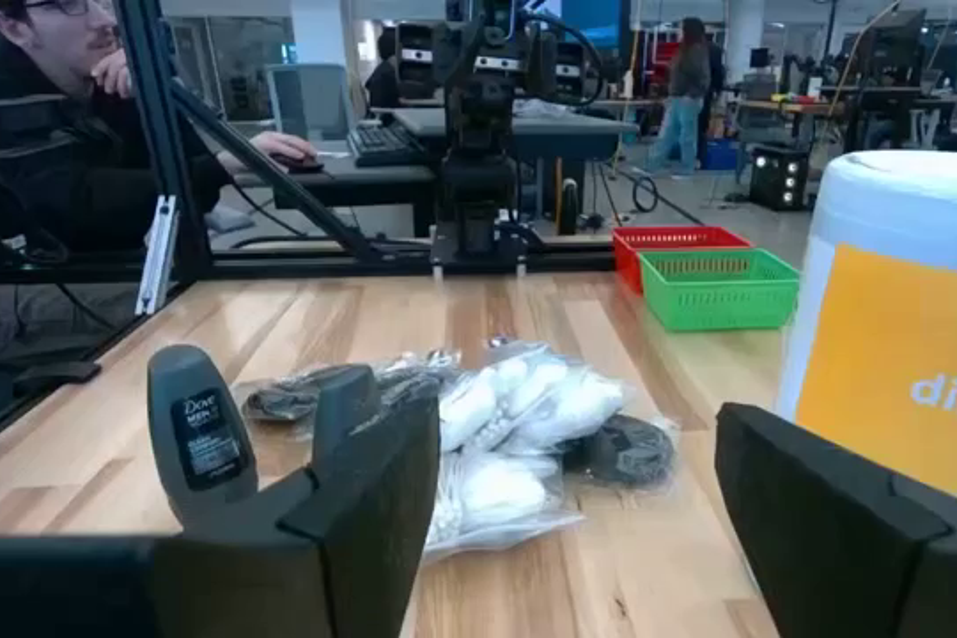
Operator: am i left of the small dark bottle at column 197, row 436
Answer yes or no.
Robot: no
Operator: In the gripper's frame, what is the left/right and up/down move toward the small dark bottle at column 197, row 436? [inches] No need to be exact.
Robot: 7in to the left, 4in down
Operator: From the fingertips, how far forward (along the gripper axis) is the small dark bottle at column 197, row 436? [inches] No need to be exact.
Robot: 6in
